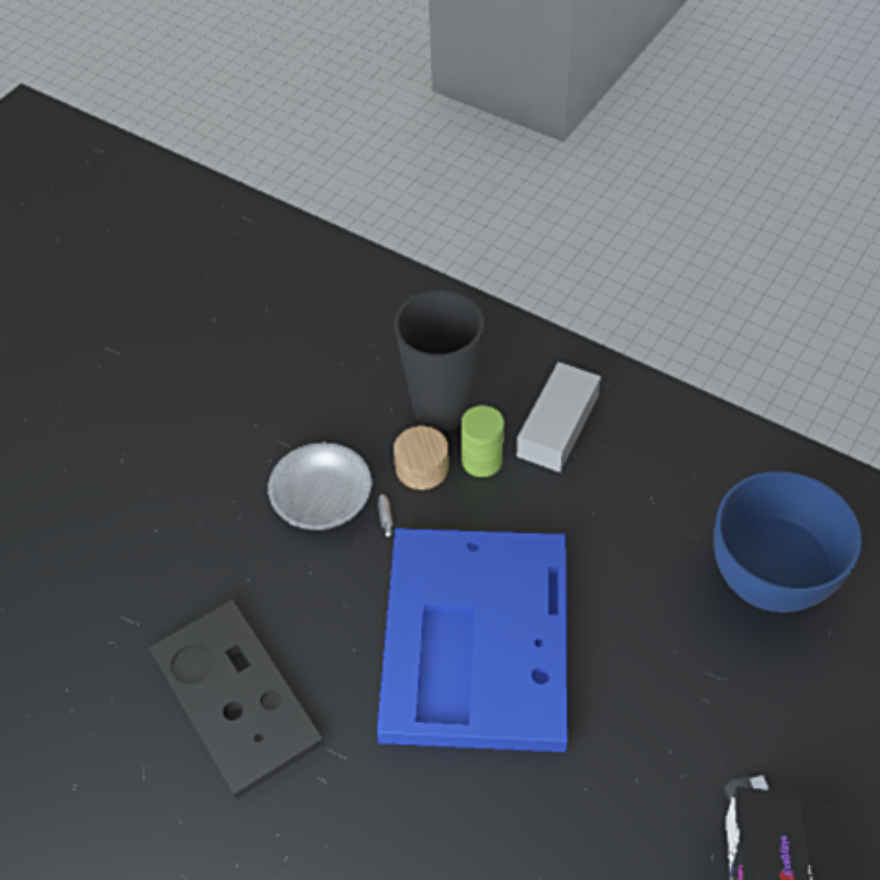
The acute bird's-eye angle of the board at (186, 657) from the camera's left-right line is 56°.
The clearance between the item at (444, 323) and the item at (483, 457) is 0.7in.
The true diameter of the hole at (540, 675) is 0.6in.
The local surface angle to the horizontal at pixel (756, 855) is 12°.
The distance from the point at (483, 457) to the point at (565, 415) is 3.3in.
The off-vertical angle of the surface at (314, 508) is 89°.
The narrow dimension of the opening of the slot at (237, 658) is 0.4in.
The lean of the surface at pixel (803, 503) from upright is 11°.
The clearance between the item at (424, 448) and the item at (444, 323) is 0.6in.
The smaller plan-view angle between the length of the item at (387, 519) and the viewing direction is 8°.
